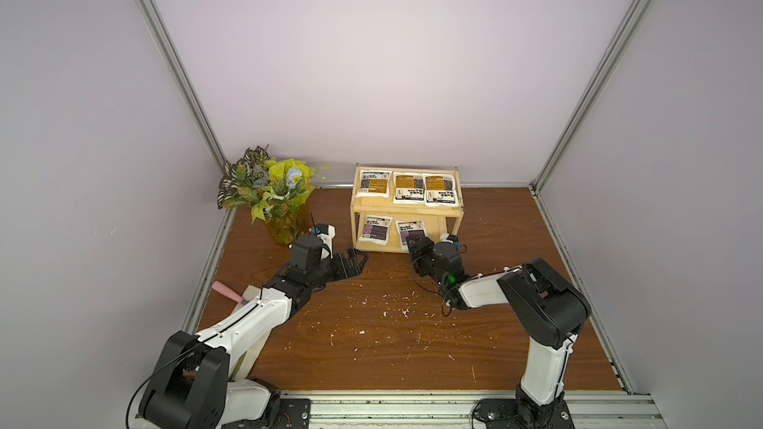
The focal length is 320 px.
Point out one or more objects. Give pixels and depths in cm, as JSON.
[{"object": "artificial green leafy plant", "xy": [255, 180], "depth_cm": 101.9}, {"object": "purple pink small shovel", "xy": [226, 291], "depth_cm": 94.6}, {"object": "amber transparent plastic vase", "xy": [285, 223], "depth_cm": 107.9}]
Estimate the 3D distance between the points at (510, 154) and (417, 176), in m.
0.437
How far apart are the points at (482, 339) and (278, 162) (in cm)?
78.8
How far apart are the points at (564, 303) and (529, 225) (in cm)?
66.4
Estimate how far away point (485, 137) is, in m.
1.105
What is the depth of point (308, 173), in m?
0.941
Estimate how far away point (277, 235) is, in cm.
105.5
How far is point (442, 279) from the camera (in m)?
0.773
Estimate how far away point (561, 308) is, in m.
0.523
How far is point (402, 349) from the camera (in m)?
0.857
